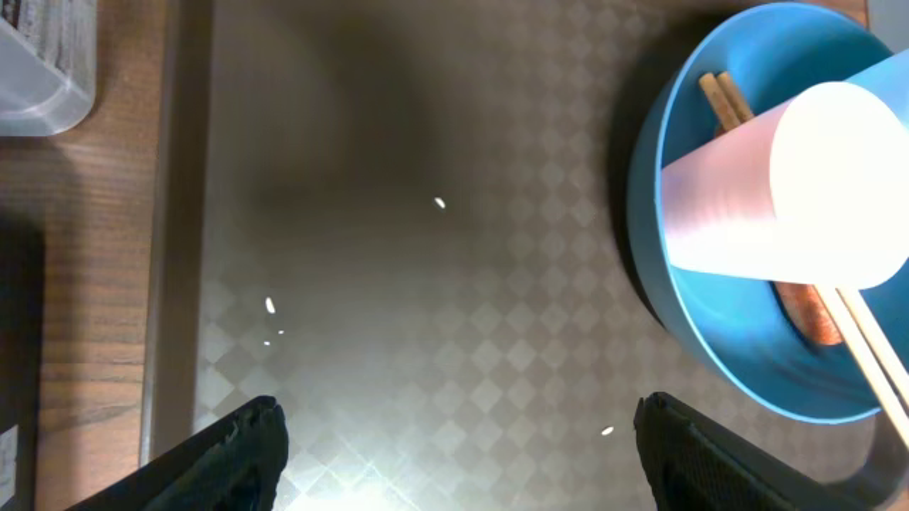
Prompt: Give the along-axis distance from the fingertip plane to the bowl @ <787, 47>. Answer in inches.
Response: 7.7 inches

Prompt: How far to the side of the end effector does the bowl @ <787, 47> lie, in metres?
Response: right by 0.175 metres

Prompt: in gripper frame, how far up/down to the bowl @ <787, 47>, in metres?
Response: up by 0.065 metres

